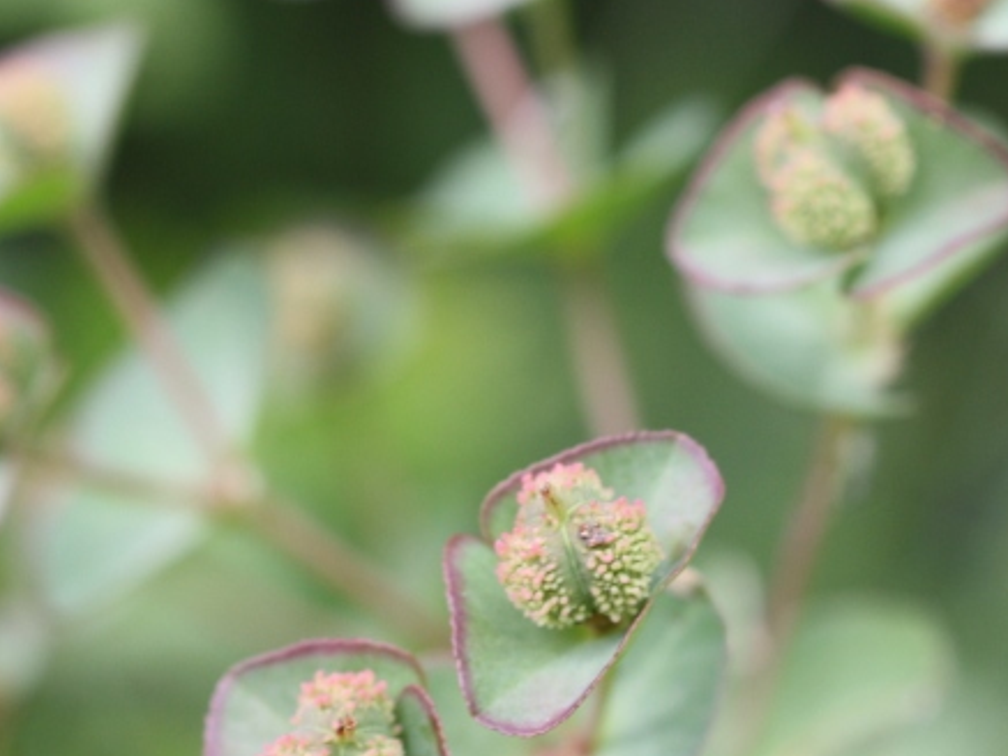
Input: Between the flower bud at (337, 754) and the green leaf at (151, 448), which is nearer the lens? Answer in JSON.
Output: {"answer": "flower bud"}
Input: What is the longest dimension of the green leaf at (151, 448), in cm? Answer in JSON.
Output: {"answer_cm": 1.8}
